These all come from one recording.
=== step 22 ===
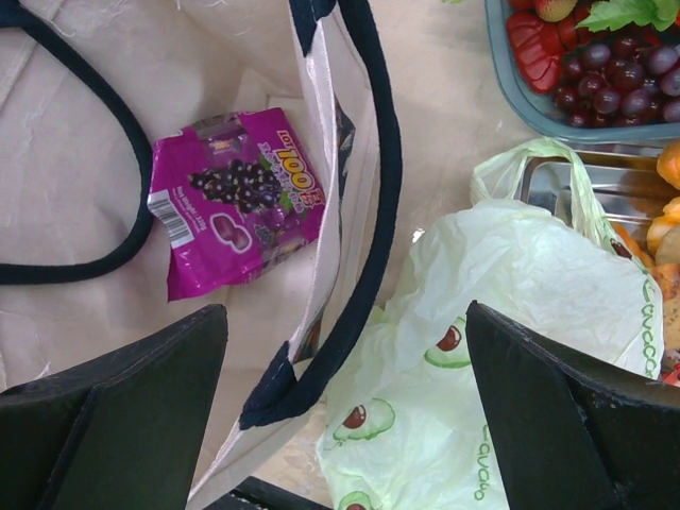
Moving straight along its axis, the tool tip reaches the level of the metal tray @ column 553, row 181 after 22.8 centimetres.
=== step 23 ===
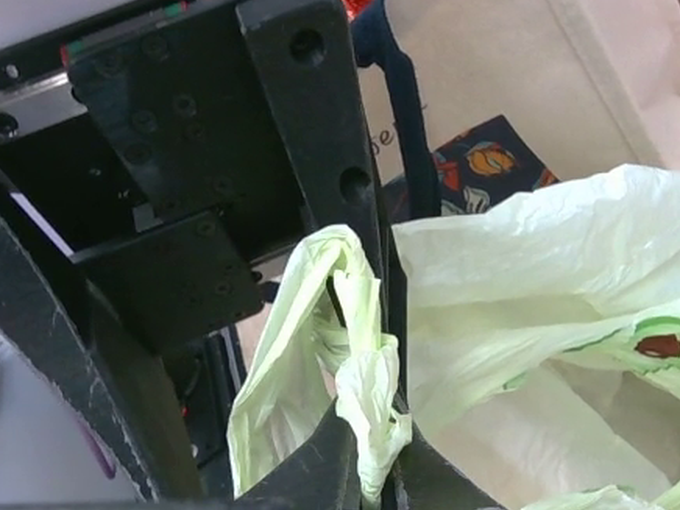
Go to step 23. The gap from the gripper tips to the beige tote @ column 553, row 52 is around 20.5 centimetres.
